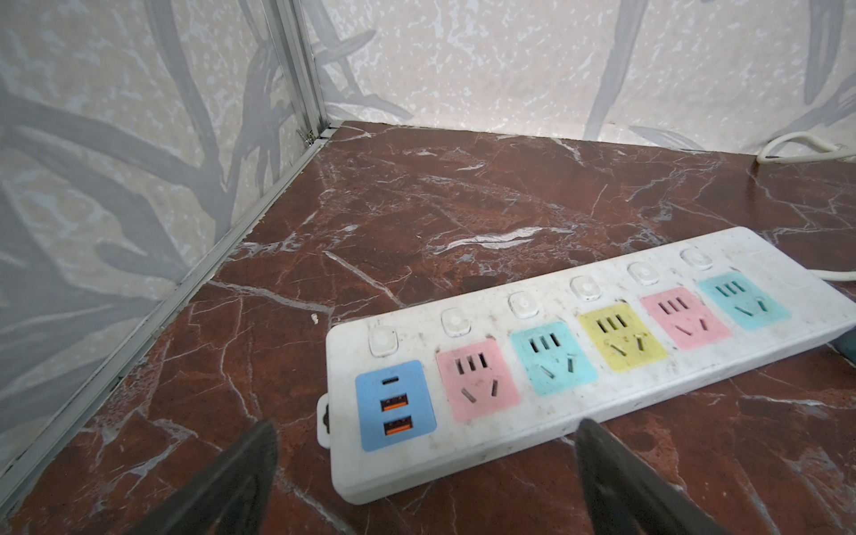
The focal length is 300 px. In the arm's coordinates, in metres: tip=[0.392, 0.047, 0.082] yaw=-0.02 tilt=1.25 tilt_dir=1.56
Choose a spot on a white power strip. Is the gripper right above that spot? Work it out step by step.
White power strip: pixel (462, 380)
Where the gripper would land: (427, 488)
Error right in the picture ≈ 0.019 m
Error up in the picture ≈ 0.040 m
Picture right, in the arm's axes = (cos(yaw), sin(yaw)) = (cos(-0.02), sin(-0.02)) = (1.000, -0.020)
Picture up, in the arm's axes = (-sin(yaw), cos(yaw)) = (0.020, 1.000)
Move = error right × picture right + error up × picture up = 0.019 × (1.000, -0.020) + 0.040 × (0.020, 1.000) = (0.020, 0.040) m
New position = tip + move = (0.392, 0.047) + (0.020, 0.040) = (0.412, 0.087) m
Distance to move = √(0.020² + 0.040²) = 0.045 m
Lined up (within 0.02 m)? 0.045 ≥ 0.02, so no
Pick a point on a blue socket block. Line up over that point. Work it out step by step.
Blue socket block: pixel (393, 400)
Where the gripper would land: (427, 488)
Error right in the picture ≈ -0.016 m
Error up in the picture ≈ 0.032 m
Picture right, in the arm's axes = (cos(yaw), sin(yaw)) = (cos(-0.02), sin(-0.02)) = (1.000, -0.020)
Picture up, in the arm's axes = (-sin(yaw), cos(yaw)) = (0.020, 1.000)
Move = error right × picture right + error up × picture up = -0.016 × (1.000, -0.020) + 0.032 × (0.020, 1.000) = (-0.015, 0.032) m
New position = tip + move = (0.392, 0.047) + (-0.015, 0.032) = (0.377, 0.079) m
Distance to move = √((-0.015)² + 0.032²) = 0.035 m
Lined up to begin with (within 0.02 m)? 0.035 ≥ 0.02, so no
